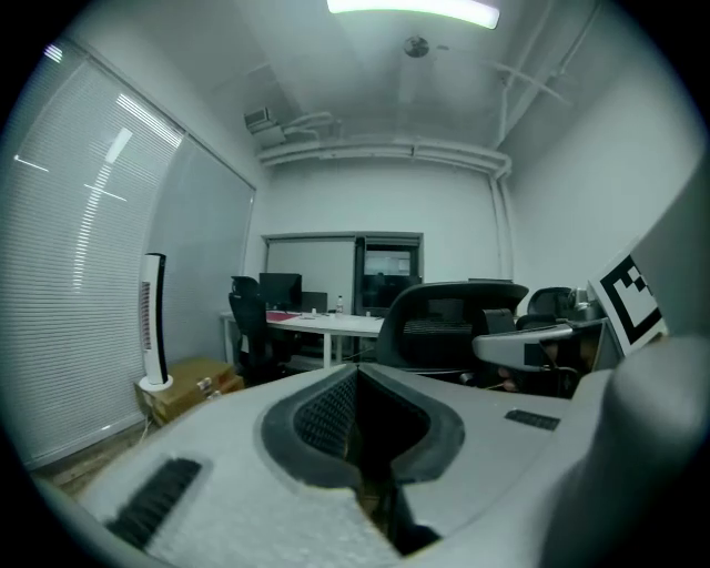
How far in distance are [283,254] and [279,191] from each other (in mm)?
1003

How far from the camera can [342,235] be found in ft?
7.268

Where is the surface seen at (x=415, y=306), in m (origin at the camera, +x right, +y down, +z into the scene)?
(0.109, 0.043, 0.294)

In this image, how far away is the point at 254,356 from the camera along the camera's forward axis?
1291 mm

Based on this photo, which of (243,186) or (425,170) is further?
(425,170)

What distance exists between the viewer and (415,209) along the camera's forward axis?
6.674 feet

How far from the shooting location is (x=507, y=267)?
1793 mm

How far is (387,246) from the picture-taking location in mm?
2325

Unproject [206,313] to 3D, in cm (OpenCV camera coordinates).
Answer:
(-151.7, 31.1, 136.4)

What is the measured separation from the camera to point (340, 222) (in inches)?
83.59

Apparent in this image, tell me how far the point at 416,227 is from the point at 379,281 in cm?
88.3

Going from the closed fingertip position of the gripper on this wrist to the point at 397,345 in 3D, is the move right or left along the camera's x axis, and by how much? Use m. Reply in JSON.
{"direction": "right", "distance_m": 0.072}

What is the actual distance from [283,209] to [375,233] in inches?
54.58

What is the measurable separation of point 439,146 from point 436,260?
1.488 m

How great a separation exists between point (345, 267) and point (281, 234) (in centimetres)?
104.1

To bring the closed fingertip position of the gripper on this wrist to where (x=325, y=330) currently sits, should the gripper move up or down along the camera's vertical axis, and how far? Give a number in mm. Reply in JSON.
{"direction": "down", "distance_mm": 346}

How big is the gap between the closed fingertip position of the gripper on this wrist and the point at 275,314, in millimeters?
1916

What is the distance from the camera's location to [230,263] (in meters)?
1.694

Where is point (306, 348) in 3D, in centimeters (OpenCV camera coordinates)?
(-71.2, 96.5, 229.9)

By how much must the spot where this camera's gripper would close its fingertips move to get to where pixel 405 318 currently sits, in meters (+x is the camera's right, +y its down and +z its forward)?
(0.086, 0.015, 0.194)

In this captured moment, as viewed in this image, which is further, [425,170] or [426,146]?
[425,170]

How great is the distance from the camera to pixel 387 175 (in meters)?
2.093

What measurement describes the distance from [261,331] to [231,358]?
0.794 m

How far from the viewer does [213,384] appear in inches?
36.37
